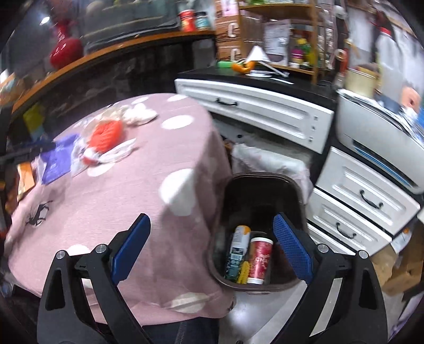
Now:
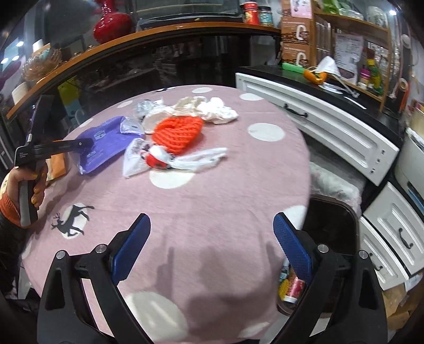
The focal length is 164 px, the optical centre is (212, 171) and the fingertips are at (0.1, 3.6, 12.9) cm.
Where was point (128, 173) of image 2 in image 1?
[74, 173]
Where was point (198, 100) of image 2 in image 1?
[124, 109]
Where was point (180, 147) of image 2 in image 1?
[105, 146]
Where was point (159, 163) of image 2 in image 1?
[92, 161]
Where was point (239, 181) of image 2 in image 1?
[142, 161]
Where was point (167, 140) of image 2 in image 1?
[97, 143]
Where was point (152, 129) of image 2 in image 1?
[89, 138]
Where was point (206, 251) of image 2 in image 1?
[112, 210]
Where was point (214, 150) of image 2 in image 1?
[126, 143]
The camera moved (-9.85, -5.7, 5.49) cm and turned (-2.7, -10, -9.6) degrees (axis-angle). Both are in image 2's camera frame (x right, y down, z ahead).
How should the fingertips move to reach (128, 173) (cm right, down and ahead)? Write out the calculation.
In image 1: (74, 173)
Lens distortion: too large to triangulate
Estimated depth ≈ 23.3 cm
Right of the camera ≈ -13.4 cm
Down from the camera ≈ 0.3 cm
From the fingertips = (right, down, depth) - fingertips = (-13.4, 0.3, 23.3) - (0.1, 3.6, 12.9) = (-13.5, -3.3, 10.4) cm
Would closing now pinch that exact spot? no
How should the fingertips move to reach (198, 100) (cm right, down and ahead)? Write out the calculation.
In image 1: (124, 109)
Lens distortion: too large to triangulate
Estimated depth ≈ 31.1 cm
Right of the camera ≈ -3.0 cm
Down from the camera ≈ -14.3 cm
From the fingertips = (right, down, depth) - fingertips = (-3.0, -14.3, 31.1) - (0.1, 3.6, 12.9) = (-3.1, -17.9, 18.2) cm
Would closing now pinch that exact spot? no
